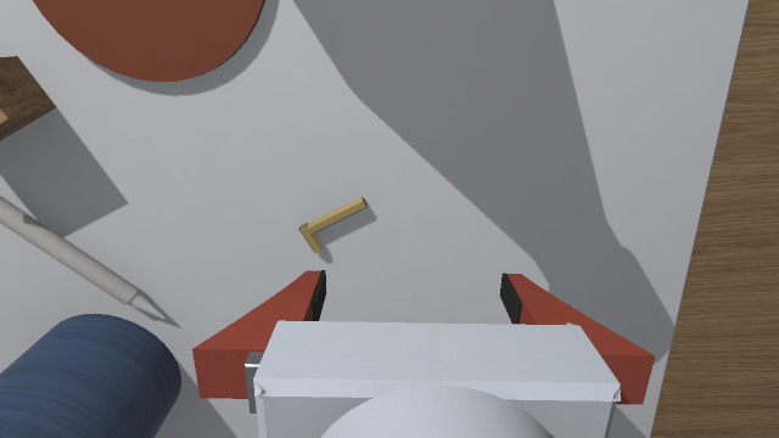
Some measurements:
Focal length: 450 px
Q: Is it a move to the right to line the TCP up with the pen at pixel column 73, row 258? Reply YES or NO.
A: NO.
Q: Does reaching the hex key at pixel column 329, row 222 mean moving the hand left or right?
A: left
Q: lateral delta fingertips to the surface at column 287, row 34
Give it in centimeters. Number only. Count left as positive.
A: +5.2
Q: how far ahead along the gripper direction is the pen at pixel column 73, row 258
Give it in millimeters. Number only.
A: 52
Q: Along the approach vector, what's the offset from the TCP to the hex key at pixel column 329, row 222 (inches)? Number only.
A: 2.0
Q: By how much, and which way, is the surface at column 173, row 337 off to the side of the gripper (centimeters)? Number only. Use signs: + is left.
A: +13.1
